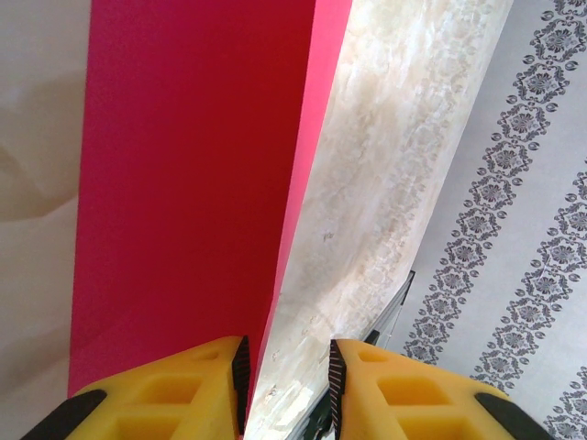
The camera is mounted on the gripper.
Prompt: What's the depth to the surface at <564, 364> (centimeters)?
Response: 59.7 cm.

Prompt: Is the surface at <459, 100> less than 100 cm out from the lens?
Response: Yes.

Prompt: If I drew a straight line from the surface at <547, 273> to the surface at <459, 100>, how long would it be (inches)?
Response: 14.0 in.

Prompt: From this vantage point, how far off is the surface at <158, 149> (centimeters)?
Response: 8.6 cm.

